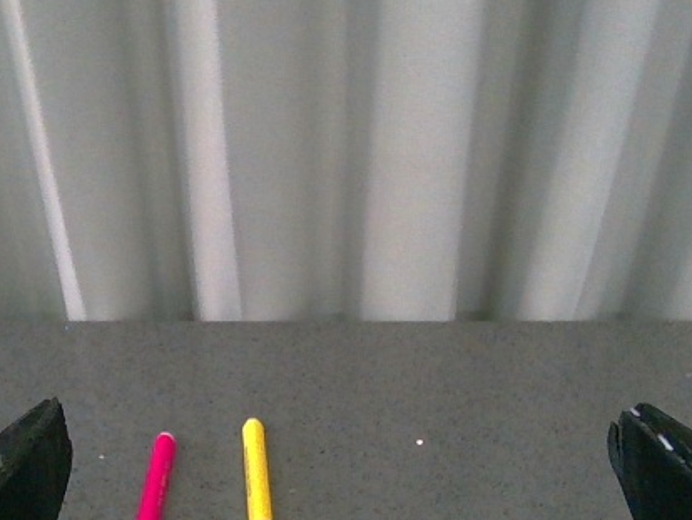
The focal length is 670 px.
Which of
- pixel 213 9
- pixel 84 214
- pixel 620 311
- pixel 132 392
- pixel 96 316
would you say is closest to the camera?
pixel 213 9

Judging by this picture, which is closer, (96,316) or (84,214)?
(84,214)

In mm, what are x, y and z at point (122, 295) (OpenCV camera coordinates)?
(-224, 35, 650)

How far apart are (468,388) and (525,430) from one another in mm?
61

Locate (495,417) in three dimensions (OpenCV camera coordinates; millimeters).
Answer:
(118, 125, 540)

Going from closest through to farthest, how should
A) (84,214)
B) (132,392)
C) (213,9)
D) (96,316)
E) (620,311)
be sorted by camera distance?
(213,9) < (132,392) < (84,214) < (96,316) < (620,311)

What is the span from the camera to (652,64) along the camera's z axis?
1.874ft

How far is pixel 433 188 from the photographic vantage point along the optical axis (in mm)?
606

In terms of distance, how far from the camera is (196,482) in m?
0.46

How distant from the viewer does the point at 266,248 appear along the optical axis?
0.63 meters

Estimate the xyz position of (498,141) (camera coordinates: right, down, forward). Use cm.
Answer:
(13.7, -10.8, 62.4)

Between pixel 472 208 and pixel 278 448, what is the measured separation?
11.55 inches

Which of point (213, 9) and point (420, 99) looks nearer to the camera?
point (213, 9)

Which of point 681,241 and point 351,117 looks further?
point 681,241

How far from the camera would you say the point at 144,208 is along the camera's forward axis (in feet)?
2.05

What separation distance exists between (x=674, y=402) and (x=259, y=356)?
35.0 centimetres

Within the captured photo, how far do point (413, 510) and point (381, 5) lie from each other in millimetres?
381

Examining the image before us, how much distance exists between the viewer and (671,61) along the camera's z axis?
58.7 cm

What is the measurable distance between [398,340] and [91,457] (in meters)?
0.29

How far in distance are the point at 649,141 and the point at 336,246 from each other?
297 mm

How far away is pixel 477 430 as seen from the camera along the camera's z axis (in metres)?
0.53

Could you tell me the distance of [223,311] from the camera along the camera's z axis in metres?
0.65

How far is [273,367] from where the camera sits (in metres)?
0.58
